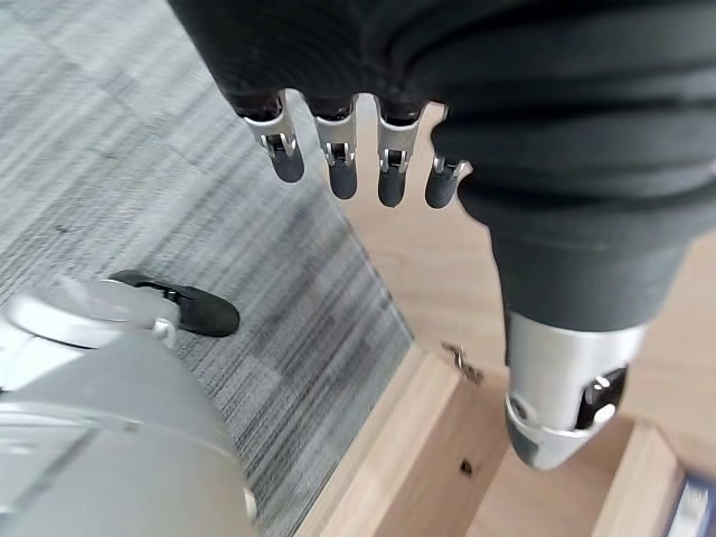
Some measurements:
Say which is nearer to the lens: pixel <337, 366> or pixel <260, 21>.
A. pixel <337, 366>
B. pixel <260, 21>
B
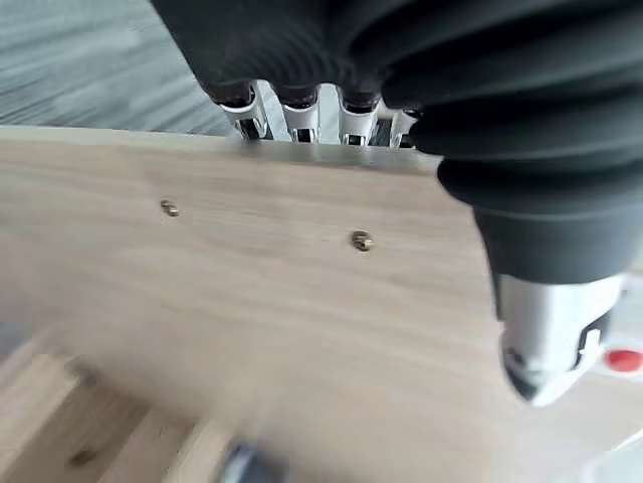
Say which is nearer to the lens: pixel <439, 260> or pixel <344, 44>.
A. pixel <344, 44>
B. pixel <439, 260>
A
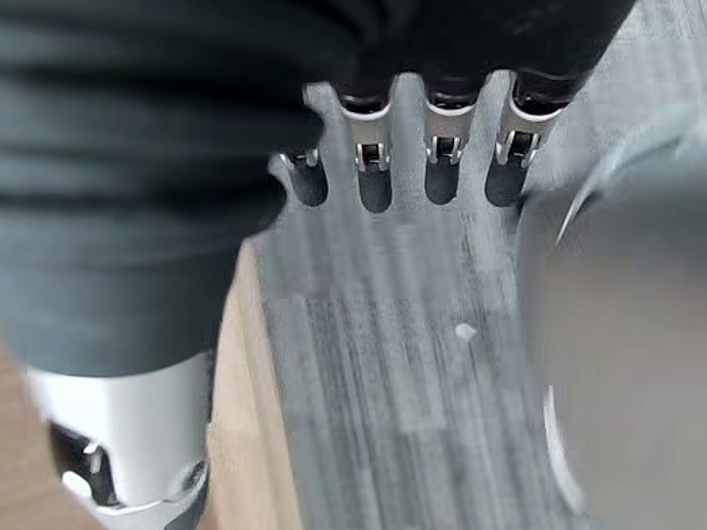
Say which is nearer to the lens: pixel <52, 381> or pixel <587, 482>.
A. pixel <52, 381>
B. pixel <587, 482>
A
